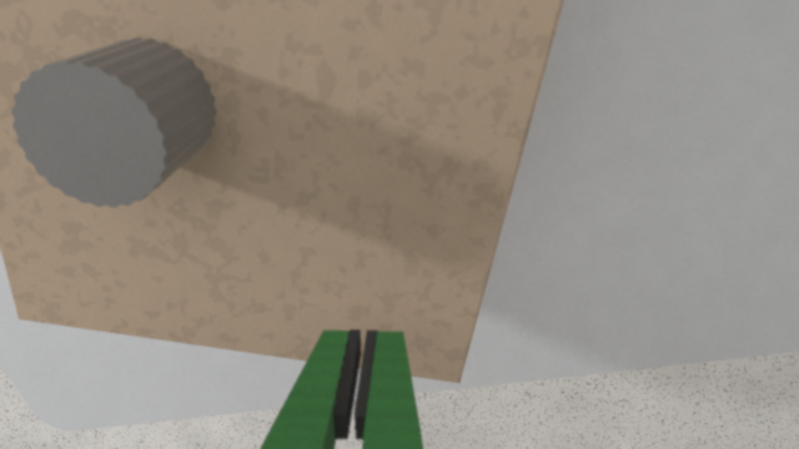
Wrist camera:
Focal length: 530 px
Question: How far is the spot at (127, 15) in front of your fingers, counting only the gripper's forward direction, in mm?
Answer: 13 millimetres

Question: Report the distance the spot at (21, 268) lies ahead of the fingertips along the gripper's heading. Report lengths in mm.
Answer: 16 millimetres

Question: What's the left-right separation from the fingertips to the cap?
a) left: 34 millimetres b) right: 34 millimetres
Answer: a

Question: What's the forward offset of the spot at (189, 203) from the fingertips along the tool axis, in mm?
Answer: 15 millimetres

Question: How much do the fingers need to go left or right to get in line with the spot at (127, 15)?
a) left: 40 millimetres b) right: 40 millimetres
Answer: a

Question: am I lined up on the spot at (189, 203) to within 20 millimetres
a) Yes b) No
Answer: b

